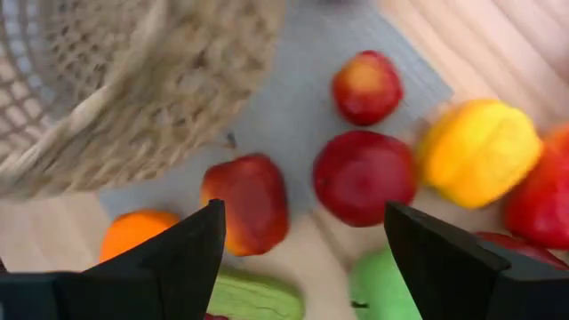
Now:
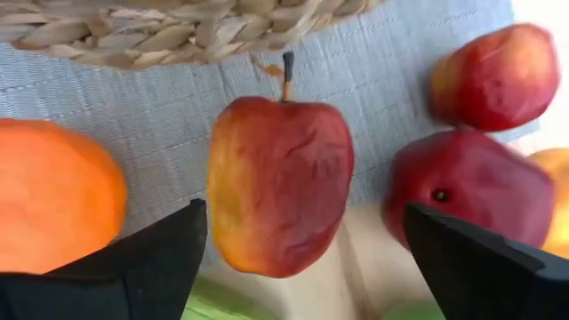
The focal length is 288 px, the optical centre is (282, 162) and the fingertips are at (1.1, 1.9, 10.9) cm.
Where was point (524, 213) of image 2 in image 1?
[371, 179]
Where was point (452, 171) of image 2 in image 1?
[328, 166]
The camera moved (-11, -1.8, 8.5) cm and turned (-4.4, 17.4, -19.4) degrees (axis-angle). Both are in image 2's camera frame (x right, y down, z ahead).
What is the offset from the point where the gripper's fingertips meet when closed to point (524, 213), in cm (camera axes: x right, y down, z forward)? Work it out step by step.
Match in image 1: (371, 179)
Lens distortion: small
Corrected for the turn = (371, 179) rotated by (4.4, -17.4, 19.4) degrees = (276, 170)
Shift in x = 276 - 524 = -248 px
Pixels from centre = 276 - 282 = -6 px
Depth = (focal length × move right - pixels from centre × move ahead) / shift = (288 × (-11) - (-6) × 8.5) / (-248) = (-3168 - (-51)) / (-248) = -3117 / (-248) = 12.6 cm
Right of the camera = (x - centre x) × depth / focal length = (524 - 282) × 12.6 / 288 = 10.6 cm
Down from the camera = (y - centre y) × depth / focal length = (213 - 162) × 12.6 / 288 = 2.2 cm
From the fingertips = (right, down, depth) - fingertips = (10.6, 2.2, 12.6) - (1.1, 1.9, 10.9) = (9.5, 0.3, 1.7) cm
If I closed now, would that point be between the fingertips? no
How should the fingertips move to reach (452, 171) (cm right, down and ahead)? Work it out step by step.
Match in image 1: (328, 166)
Lens distortion: small
Corrected for the turn = (328, 166) rotated by (4.4, -17.4, 19.4) degrees = (241, 144)
Shift in x = 241 - 452 = -211 px
Pixels from centre = 241 - 282 = -41 px
Depth = (focal length × move right - pixels from centre × move ahead) / shift = (288 × (-11) - (-41) × 8.5) / (-211) = (-3168 - (-348.5)) / (-211) = -2819.5 / (-211) = 13.4 cm
Right of the camera = (x - centre x) × depth / focal length = (452 - 282) × 13.4 / 288 = 7.9 cm
Down from the camera = (y - centre y) × depth / focal length = (171 - 162) × 13.4 / 288 = 0.4 cm
From the fingertips = (right, down, depth) - fingertips = (7.9, 0.4, 13.4) - (1.1, 1.9, 10.9) = (6.8, -1.5, 2.5) cm
If I closed now, would that point be between the fingertips? no
